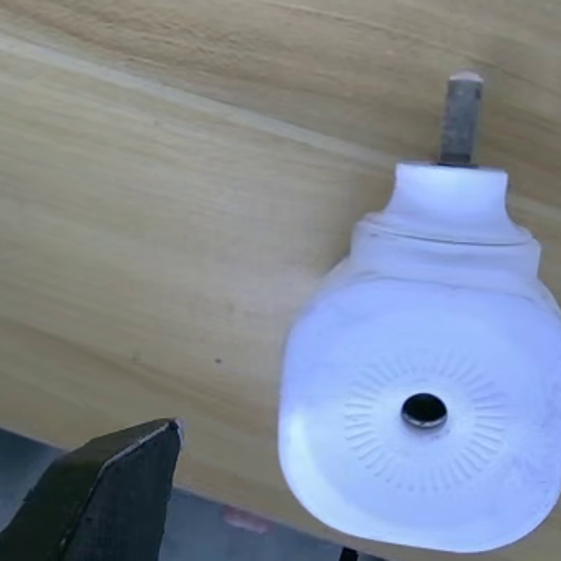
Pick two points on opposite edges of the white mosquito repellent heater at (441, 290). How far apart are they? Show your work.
Real span ≈ 9.3 cm
Opposite edges: (416, 545), (463, 73)
Apparent span = √((463 − 416)² + (545 − 73)²) = 474 px
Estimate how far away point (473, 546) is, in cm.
11.9
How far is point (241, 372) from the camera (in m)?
0.176
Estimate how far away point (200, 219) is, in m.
0.159
